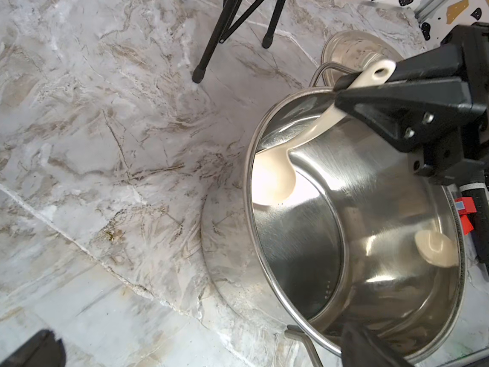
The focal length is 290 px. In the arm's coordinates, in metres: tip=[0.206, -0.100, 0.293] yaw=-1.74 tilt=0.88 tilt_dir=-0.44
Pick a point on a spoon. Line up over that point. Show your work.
Spoon: at (271, 161)
Going straight down, the gripper lands at: (131, 310)
Gap right in the picture ≈ 0.141 m
Gap up in the picture ≈ 0.154 m
Picture right, in the arm's axes = (cos(yaw), sin(yaw)) = (cos(-1.74), sin(-1.74)) = (-0.168, -0.986)
Picture up, in the arm's axes = (-sin(yaw), cos(yaw)) = (0.986, -0.168)
Move = gap right × picture right + gap up × picture up = 0.141 × (-0.168, -0.986) + 0.154 × (0.986, -0.168) = (0.128, -0.165) m
Target = tip + move = (0.206, -0.100) + (0.128, -0.165) = (0.334, -0.265) m
Distance to move = √(0.128² + (-0.165)²) = 0.209 m
Lined up before moving (within 0.02 m)? 0.209 ≥ 0.02, so no
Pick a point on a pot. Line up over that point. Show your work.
Pot: at (314, 260)
Going straight down, the gripper lands at: (131, 310)
Gap right in the picture ≈ 0.268 m
Gap up in the picture ≈ 0.062 m
Picture right, in the arm's axes = (cos(yaw), sin(yaw)) = (cos(-1.74), sin(-1.74)) = (-0.168, -0.986)
Picture up, in the arm's axes = (-sin(yaw), cos(yaw)) = (0.986, -0.168)
Move = gap right × picture right + gap up × picture up = 0.268 × (-0.168, -0.986) + 0.062 × (0.986, -0.168) = (0.016, -0.275) m
Target = tip + move = (0.206, -0.100) + (0.016, -0.275) = (0.222, -0.375) m
Distance to move = √(0.016² + (-0.275)²) = 0.275 m
Lined up before moving (within 0.02 m)? 0.275 ≥ 0.02, so no
